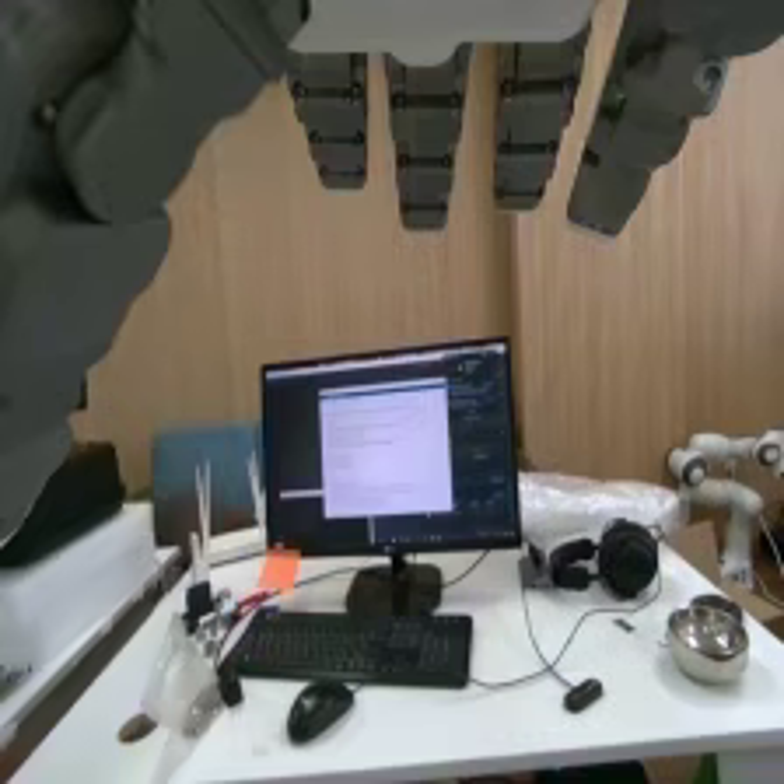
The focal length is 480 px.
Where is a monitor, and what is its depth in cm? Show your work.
Position in the image: (397, 456)
Opposite edges: (268, 482), (516, 467)
Size in the image = sqrt((516 - 268)^2 + (482 - 467)^2) = 248 px
Physical size: about 53.4 cm
Distance = focal length * physical size / size in the image = 480 * 53.4 / 248 = 103.4 cm
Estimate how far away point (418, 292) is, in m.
2.69
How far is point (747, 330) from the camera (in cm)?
256.1
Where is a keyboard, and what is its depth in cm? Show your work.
Position in the image: (435, 652)
Opposite edges: (239, 646), (467, 653)
Size in the image = sqrt((467 - 239)^2 + (653 - 646)^2) = 228 px
Physical size: about 42.3 cm
Distance = focal length * physical size / size in the image = 480 * 42.3 / 228 = 89.1 cm
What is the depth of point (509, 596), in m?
1.00
